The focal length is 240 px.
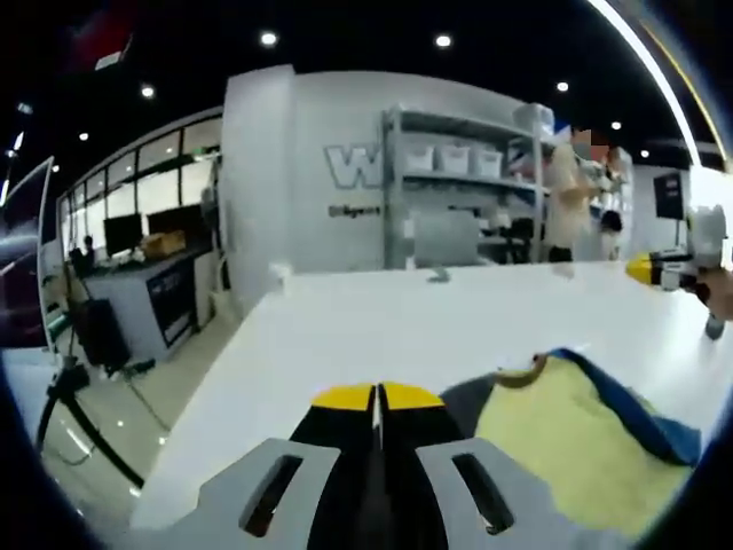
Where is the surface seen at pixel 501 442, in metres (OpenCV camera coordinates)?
(0.146, 0.190, 0.197)

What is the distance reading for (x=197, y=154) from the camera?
2.36 metres

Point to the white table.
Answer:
[378,321]

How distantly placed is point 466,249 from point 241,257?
2054 mm

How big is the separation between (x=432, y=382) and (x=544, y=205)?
8.220ft

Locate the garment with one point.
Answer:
(573, 441)

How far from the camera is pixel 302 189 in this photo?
232.3 centimetres

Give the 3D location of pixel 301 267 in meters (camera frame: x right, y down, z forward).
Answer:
(-0.747, -0.077, 2.523)

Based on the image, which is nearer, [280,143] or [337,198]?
[280,143]

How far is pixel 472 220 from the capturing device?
1.68 meters

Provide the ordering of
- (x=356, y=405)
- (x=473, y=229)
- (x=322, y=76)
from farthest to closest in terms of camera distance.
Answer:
(x=322, y=76) → (x=473, y=229) → (x=356, y=405)

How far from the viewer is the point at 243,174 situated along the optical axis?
6.455ft

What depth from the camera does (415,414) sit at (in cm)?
7.8

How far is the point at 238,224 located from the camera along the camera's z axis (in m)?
2.08

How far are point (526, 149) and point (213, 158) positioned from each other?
3.46 meters

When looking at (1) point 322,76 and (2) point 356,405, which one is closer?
(2) point 356,405

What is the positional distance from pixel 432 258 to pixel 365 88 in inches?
79.97

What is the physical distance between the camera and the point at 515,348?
388mm

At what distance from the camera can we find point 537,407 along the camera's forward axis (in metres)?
0.23
